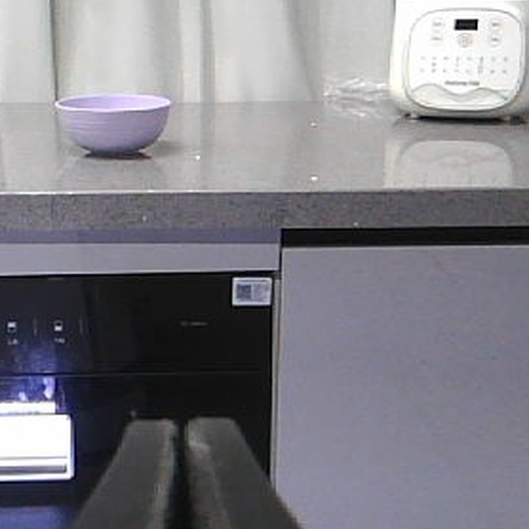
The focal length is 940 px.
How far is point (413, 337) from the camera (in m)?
0.98
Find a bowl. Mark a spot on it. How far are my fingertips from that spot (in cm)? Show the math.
Where the fingertips would meet: at (185, 490), depth: about 12.0 cm
Bowl: at (105, 122), depth: about 103.8 cm
Forward = object depth - fingertip depth = 103.8 - 12.0 = 91.8 cm
Right of the fingertips: about -8.7 cm
Down from the fingertips: about -17.5 cm
Total distance = sqrt(forward^2 + right^2 + down^2) = sqrt(91.8^2 + (-8.7)^2 + (-17.5)^2) = 93.9 cm
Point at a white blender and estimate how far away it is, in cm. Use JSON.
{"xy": [470, 40], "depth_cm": 124.7}
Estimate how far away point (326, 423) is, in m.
1.01
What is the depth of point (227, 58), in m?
1.53
